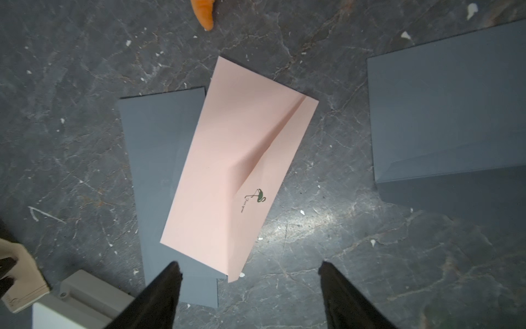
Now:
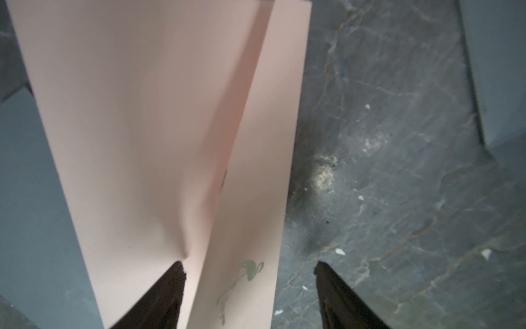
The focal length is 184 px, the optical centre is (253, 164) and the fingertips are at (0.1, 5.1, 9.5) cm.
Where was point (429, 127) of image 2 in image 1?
[354, 164]
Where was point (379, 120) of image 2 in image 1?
[334, 153]
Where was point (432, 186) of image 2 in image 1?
[351, 193]
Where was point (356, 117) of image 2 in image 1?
[325, 148]
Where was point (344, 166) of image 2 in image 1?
[315, 168]
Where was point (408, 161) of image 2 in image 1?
[343, 176]
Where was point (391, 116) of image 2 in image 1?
[339, 153]
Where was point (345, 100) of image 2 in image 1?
[322, 140]
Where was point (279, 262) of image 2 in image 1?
[272, 206]
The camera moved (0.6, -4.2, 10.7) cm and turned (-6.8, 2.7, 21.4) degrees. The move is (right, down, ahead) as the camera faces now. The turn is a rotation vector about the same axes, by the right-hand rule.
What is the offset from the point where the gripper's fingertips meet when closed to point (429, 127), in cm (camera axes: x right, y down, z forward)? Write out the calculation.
Same point in image 1: (354, 164)
Lens distortion: small
Corrected for the turn = (354, 164) rotated by (6.8, -2.7, -21.4) degrees = (334, 108)
Shift in x = 334 − 429 = -95 px
Pixels from centre = 334 − 253 = 81 px
Depth = (focal length × move right − pixels from centre × move ahead) / shift = (184 × 0.6 − 81 × 10.7) / (-95) = (110.4 − 866.7) / (-95) = -756.3 / (-95) = 8.0 cm
Right of the camera = (x − centre x) × depth / focal length = (429 − 253) × 8.0 / 184 = 7.7 cm
Down from the camera = (y − centre y) × depth / focal length = (127 − 164) × 8.0 / 184 = -1.6 cm
Offset = (right, down, depth) − fingertips = (7.7, -1.6, 8.0) − (0.1, 5.1, 9.5) = (7.6, -6.7, -1.5) cm
Between the fingers? no
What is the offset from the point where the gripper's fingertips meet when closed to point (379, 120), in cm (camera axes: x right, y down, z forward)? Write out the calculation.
Same point in image 1: (334, 153)
Lens distortion: small
Corrected for the turn = (334, 153) rotated by (6.8, -2.7, -21.4) degrees = (312, 104)
Shift in x = 312 − 379 = -67 px
Pixels from centre = 312 − 253 = 59 px
Depth = (focal length × move right − pixels from centre × move ahead) / shift = (184 × 0.6 − 59 × 10.7) / (-67) = (110.4 − 631.3) / (-67) = -520.9 / (-67) = 7.8 cm
Right of the camera = (x − centre x) × depth / focal length = (379 − 253) × 7.8 / 184 = 5.3 cm
Down from the camera = (y − centre y) × depth / focal length = (120 − 164) × 7.8 / 184 = -1.9 cm
Offset = (right, down, depth) − fingertips = (5.3, -1.9, 7.8) − (0.1, 5.1, 9.5) = (5.2, -7.0, -1.7) cm
Between the fingers? no
